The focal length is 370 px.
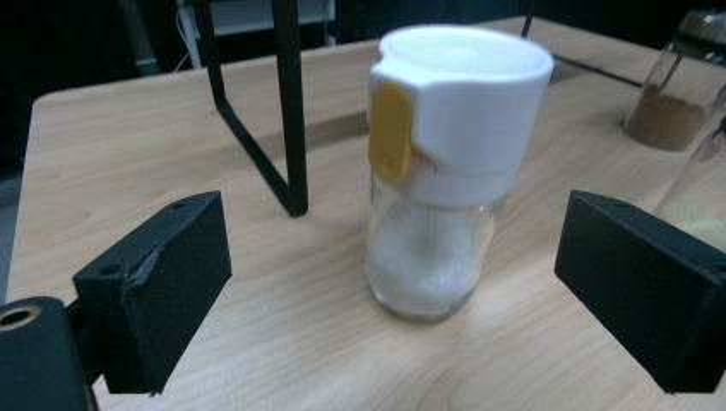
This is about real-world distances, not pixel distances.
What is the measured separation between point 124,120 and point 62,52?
194.8 centimetres

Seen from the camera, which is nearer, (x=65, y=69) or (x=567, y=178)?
(x=567, y=178)

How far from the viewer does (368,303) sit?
258 mm

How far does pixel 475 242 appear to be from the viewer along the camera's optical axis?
0.705 ft

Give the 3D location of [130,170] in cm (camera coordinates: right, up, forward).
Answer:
(-23.0, 3.5, 36.6)

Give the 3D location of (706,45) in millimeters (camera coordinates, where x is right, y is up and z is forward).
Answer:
(353, 166, 381)

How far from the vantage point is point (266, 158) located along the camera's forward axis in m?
0.381

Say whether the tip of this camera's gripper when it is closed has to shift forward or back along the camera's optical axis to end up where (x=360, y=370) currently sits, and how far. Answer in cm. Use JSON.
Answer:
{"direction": "forward", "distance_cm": 10.8}

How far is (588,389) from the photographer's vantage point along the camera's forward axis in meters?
0.216

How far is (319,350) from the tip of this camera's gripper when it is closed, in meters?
0.147

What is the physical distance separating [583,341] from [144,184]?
15.06 inches

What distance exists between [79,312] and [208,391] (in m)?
0.177

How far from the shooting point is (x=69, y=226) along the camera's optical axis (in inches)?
11.94

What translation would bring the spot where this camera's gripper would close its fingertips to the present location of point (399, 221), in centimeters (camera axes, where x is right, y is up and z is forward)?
(1.1, -0.1, 9.4)

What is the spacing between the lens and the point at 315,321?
0.805 ft

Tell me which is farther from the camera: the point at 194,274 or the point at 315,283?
the point at 315,283

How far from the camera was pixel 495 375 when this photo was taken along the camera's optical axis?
221 mm

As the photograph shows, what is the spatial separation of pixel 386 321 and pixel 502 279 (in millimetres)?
95

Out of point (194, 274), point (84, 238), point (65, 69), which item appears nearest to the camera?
point (194, 274)

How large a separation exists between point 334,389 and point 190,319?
15.9cm

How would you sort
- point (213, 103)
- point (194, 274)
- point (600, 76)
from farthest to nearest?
point (600, 76) → point (213, 103) → point (194, 274)

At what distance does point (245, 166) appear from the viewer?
0.380 metres

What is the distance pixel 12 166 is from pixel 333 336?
177.0 centimetres

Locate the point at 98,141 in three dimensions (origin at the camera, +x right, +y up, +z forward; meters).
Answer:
(-0.292, 0.072, 0.407)

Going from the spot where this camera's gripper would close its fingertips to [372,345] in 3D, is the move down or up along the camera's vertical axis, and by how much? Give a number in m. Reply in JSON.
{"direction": "down", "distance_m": 0.080}

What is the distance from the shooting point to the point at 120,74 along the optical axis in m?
2.018

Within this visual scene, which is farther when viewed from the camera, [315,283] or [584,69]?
[584,69]
